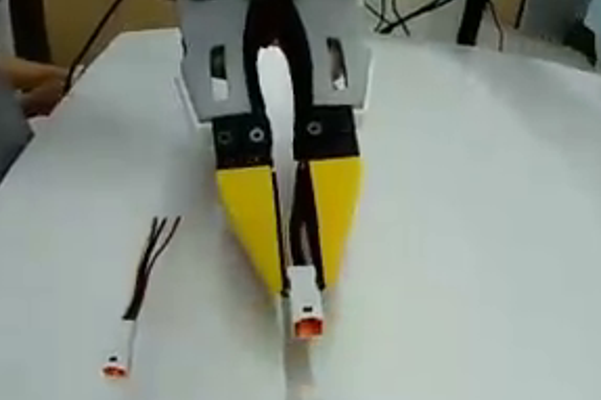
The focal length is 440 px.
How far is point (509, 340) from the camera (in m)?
0.195
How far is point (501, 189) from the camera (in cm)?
29.4
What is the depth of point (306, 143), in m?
0.164
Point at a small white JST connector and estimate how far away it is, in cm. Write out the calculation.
Location: (304, 296)
Opposite edges: (300, 265), (309, 338)
Size in pixels = √((309 − 300)² + (338 − 265)²) = 74 px
True size ≈ 2.7 cm
Distance from the camera = focal length × true size / size in pixels = 440 × 2.7 / 74 = 16.1 cm
